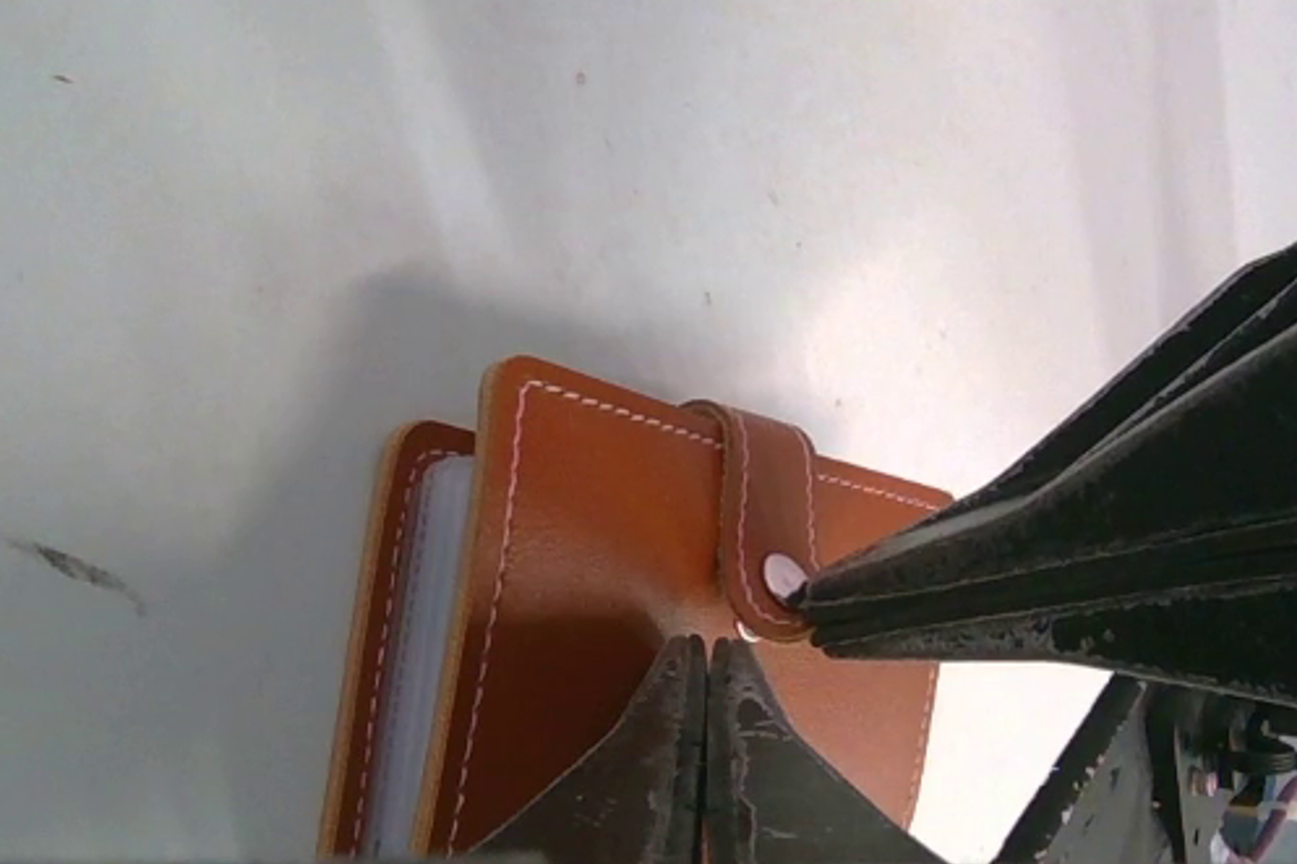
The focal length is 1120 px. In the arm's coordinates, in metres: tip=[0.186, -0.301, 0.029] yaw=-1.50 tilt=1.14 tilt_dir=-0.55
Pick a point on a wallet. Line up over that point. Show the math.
Wallet: pixel (601, 525)
Going straight down, the gripper lands at: (706, 663)
Gap right in the picture ≈ -0.018 m
Gap up in the picture ≈ 0.018 m
Picture right, in the arm's axes = (cos(yaw), sin(yaw)) = (cos(-1.50), sin(-1.50)) = (0.071, -0.997)
Picture up, in the arm's axes = (-sin(yaw), cos(yaw)) = (0.997, 0.071)
Move = gap right × picture right + gap up × picture up = -0.018 × (0.071, -0.997) + 0.018 × (0.997, 0.071) = (0.017, 0.019) m
Goal = tip + move = (0.186, -0.301) + (0.017, 0.019) = (0.203, -0.282) m
Distance to move = √(0.017² + 0.019²) = 0.025 m
Lined up to begin with (within 0.02 m)? 0.025 ≥ 0.02, so no
